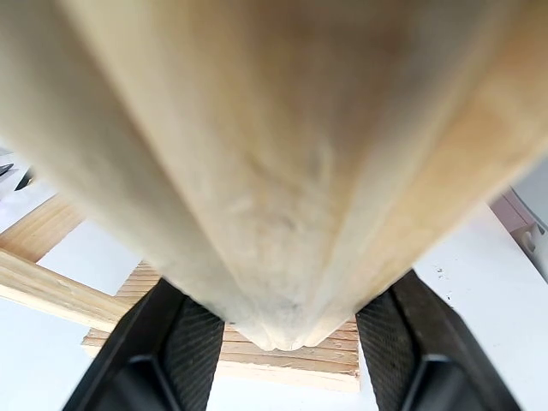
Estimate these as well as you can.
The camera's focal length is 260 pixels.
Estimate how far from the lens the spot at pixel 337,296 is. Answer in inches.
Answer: 2.6 in or so.
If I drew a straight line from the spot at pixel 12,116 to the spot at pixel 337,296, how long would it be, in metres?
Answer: I'd say 0.068 m.
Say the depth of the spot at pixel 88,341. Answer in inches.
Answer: The spot at pixel 88,341 sits about 6.8 in away.
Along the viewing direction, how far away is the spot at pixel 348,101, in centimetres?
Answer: Its depth is about 3.4 cm.
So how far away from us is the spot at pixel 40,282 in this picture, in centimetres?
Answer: 13.3 cm or so.
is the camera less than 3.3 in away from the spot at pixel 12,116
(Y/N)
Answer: Y
